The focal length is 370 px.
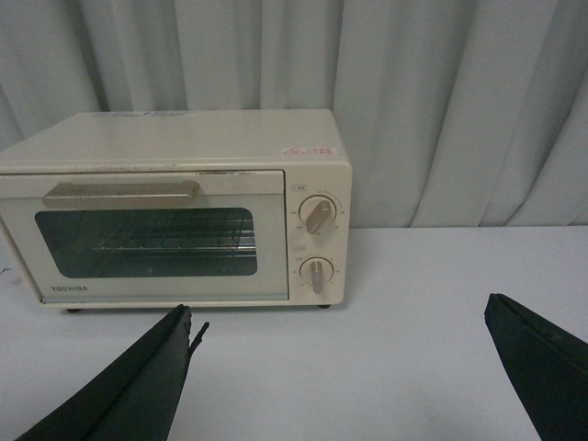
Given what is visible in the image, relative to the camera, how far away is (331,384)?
373mm

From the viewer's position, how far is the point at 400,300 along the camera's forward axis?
1.578ft

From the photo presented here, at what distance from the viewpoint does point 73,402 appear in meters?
0.065

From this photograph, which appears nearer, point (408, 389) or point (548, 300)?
point (408, 389)

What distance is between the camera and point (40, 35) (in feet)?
1.476

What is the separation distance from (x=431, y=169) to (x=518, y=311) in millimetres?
506

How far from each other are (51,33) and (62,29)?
0.014 m

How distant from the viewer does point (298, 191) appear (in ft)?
1.156

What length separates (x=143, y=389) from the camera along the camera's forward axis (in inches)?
2.92

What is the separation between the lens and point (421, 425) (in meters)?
0.336

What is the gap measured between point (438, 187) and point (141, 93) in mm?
460

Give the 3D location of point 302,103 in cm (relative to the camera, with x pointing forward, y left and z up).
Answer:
(50.9, -1.2, 17.0)

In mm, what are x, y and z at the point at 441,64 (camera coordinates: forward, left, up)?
(484, -196, 214)

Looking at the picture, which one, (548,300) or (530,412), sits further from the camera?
(548,300)

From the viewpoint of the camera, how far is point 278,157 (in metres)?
0.351

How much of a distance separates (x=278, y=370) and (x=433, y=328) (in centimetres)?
19.3

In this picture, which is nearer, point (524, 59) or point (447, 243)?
point (524, 59)

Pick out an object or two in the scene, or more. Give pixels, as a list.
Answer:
- oven (174, 216)
